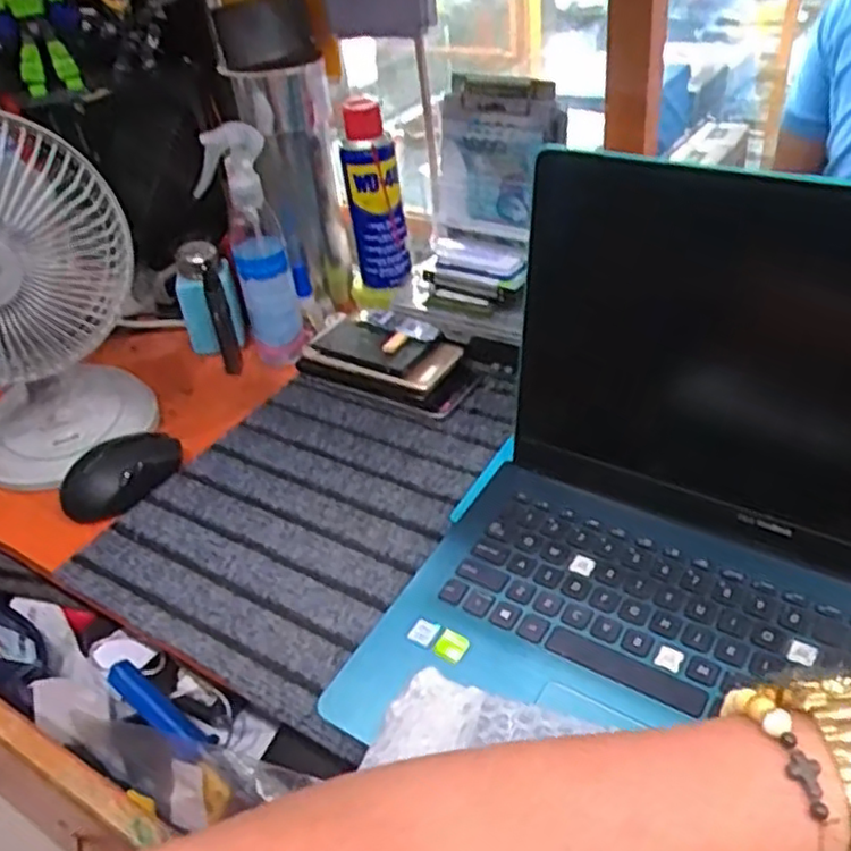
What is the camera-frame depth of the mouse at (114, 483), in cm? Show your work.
Opposite edges: (68, 517), (174, 437)
Physical span parallel to the image plane ≈ 10.8 cm
Apparent span = sqrt((174 - 68)^2 + (517 - 437)^2) = 133 px
Focal length ≈ 790 px
Distance from the camera = focal length * physical span / apparent span = 790 * 10.8 / 133 = 64.2 cm
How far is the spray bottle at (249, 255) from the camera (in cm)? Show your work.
Opposite edges: (220, 124), (272, 364)
Physical span parallel to the image plane ≈ 22.2 cm
Apparent span = sqrt((272 - 220)^2 + (364 - 124)^2) = 246 px
Distance from the camera = focal length * physical span / apparent span = 790 * 22.2 / 246 = 71.3 cm
